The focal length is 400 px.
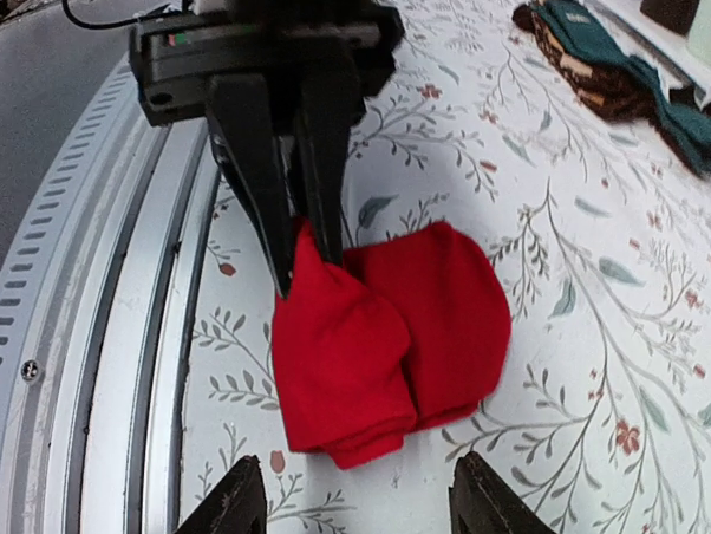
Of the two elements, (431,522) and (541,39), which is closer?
(431,522)

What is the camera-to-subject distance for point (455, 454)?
135mm

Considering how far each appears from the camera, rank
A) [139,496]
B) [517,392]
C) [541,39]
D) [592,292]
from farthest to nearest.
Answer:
[541,39]
[592,292]
[517,392]
[139,496]

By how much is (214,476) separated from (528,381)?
12.9 cm

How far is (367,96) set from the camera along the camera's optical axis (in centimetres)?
17.0

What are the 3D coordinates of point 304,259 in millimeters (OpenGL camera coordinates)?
(-17, 3, -133)

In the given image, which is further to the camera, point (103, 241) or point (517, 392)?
point (103, 241)

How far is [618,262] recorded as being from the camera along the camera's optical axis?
7.40 inches

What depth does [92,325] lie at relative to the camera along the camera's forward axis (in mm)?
156

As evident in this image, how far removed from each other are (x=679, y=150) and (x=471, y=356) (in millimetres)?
293

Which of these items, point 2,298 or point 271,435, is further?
point 2,298

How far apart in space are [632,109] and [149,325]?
36.7cm

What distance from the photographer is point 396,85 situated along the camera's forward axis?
267 mm

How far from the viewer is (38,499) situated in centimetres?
10.9

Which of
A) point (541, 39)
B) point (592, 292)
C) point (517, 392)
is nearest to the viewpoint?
point (517, 392)

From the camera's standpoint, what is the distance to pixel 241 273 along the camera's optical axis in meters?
0.175

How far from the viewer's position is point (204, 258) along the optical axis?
181 millimetres

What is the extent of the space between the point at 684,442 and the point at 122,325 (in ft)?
0.871

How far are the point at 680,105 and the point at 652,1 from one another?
0.271m

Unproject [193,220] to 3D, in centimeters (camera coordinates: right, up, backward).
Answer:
(-8.2, 2.4, -19.2)

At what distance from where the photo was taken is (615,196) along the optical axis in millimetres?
217

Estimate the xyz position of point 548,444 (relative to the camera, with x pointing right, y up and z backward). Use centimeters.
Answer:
(7.7, -7.0, -13.7)

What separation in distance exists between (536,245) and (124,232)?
21.3 cm
